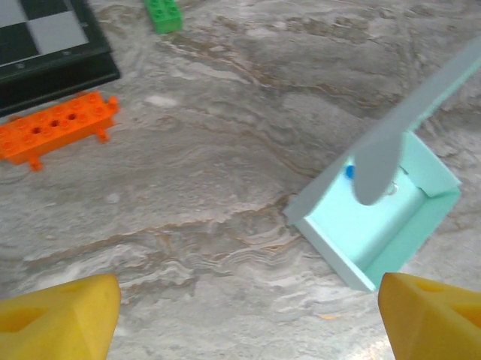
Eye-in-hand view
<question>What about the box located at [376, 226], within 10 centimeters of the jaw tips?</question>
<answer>no</answer>
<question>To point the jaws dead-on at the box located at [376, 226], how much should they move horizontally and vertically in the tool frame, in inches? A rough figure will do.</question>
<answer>Right: 5 inches and down: 4 inches.</answer>
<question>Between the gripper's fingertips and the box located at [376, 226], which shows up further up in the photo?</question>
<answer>The box located at [376, 226].</answer>
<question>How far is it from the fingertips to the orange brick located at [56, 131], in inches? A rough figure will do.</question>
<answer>10 inches.</answer>
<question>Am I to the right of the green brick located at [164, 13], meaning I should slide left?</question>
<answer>yes</answer>
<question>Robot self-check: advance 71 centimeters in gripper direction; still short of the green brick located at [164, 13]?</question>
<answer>no</answer>
